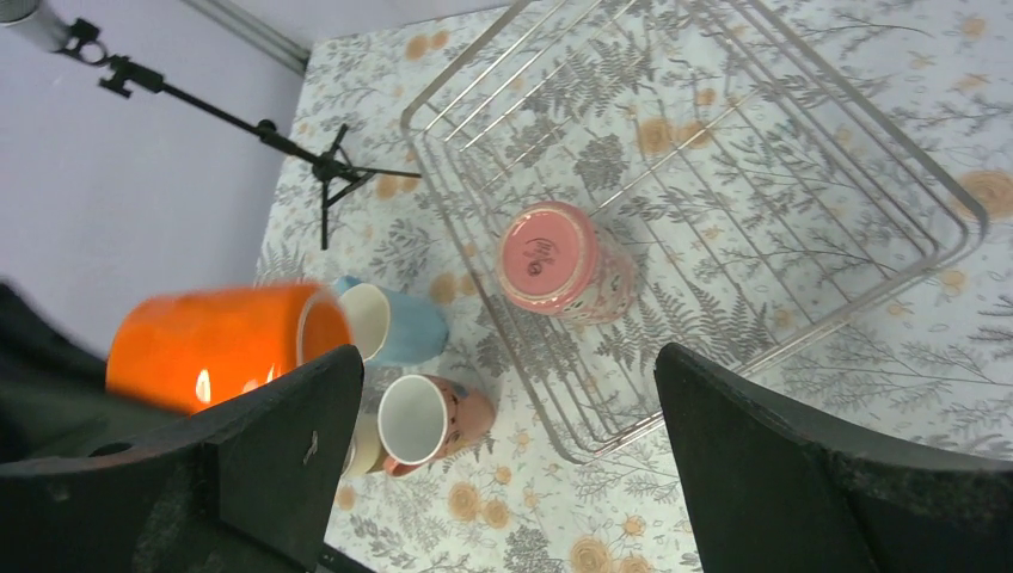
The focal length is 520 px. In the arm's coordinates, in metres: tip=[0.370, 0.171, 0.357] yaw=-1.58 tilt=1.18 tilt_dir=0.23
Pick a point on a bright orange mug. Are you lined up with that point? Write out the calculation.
Bright orange mug: at (209, 343)
Where the gripper would land if lowered straight down: (715, 395)
Offset right in the image ≈ -0.155 m
Offset up in the image ≈ 0.015 m
Image right, in the arm's axes = (cos(yaw), sin(yaw)) = (cos(-1.58), sin(-1.58)) = (-0.009, -1.000)
Image up, in the arm's axes = (-sin(yaw), cos(yaw)) = (1.000, -0.009)
Move = offset right * image right + offset up * image up = -0.155 * (-0.009, -1.000) + 0.015 * (1.000, -0.009) = (0.016, 0.155) m
Target = tip + move = (0.370, 0.171) + (0.016, 0.155) = (0.386, 0.326) m
Length of the move = sqrt(0.016^2 + 0.155^2) = 0.156 m
Lined up (within 0.02 m)? 0.156 >= 0.02, so no
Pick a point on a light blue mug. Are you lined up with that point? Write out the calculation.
Light blue mug: at (396, 321)
Where the gripper would land if lowered straight down: (715, 395)
Offset right in the image ≈ -0.274 m
Offset up in the image ≈ 0.074 m
Image right, in the arm's axes = (cos(yaw), sin(yaw)) = (cos(-1.58), sin(-1.58)) = (-0.009, -1.000)
Image up, in the arm's axes = (-sin(yaw), cos(yaw)) = (1.000, -0.009)
Move = offset right * image right + offset up * image up = -0.274 * (-0.009, -1.000) + 0.074 * (1.000, -0.009) = (0.076, 0.273) m
Target = tip + move = (0.370, 0.171) + (0.076, 0.273) = (0.446, 0.444) m
Length of the move = sqrt(0.076^2 + 0.273^2) = 0.283 m
Lined up (within 0.02 m)? 0.283 >= 0.02, so no
